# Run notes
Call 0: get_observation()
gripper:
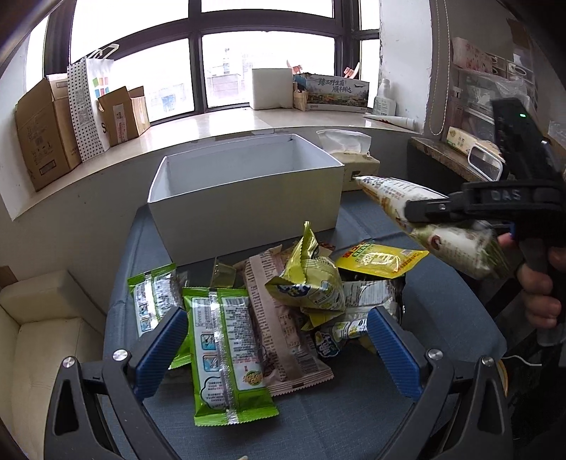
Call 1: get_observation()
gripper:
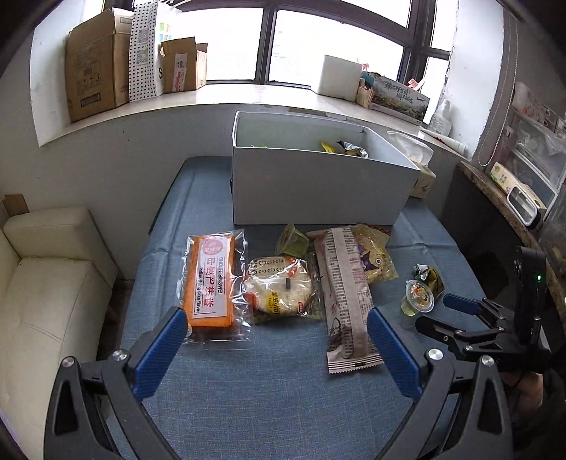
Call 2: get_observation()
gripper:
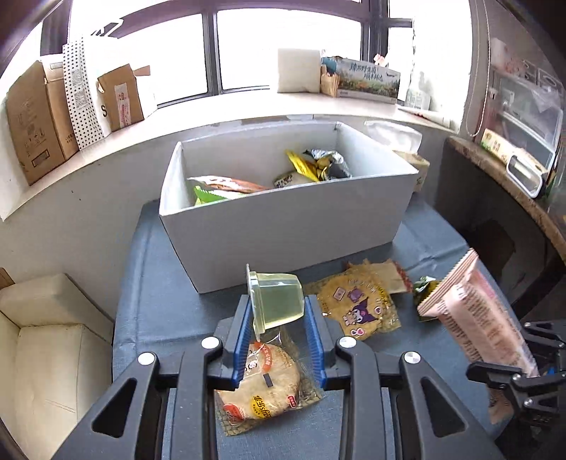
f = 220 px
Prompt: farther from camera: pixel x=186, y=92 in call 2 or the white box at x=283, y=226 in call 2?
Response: Pixel x=186, y=92 in call 2

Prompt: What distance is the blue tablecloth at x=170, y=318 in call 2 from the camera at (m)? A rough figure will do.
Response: Approx. 0.22 meters

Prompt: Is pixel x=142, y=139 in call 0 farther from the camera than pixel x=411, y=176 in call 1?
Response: Yes

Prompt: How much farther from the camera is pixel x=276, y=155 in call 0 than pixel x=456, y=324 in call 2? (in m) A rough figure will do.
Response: 0.35 meters

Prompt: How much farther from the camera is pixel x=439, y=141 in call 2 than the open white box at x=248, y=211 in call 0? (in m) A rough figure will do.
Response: 0.17 meters

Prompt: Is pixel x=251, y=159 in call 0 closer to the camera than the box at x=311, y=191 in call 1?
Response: No

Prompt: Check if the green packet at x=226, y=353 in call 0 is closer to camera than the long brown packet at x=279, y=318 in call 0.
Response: Yes

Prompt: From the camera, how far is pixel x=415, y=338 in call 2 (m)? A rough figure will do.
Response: Approx. 0.20 meters

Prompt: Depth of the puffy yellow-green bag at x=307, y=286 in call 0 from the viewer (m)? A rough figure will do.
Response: Approx. 0.18 meters

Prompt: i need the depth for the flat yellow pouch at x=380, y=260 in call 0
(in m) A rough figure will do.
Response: Approx. 0.25 meters

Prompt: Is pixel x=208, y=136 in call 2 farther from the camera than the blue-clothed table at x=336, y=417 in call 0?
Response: Yes

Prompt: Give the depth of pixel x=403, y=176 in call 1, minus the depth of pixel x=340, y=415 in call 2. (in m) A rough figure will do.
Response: 0.14 meters

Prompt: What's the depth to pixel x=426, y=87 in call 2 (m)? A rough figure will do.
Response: Approx. 0.50 meters

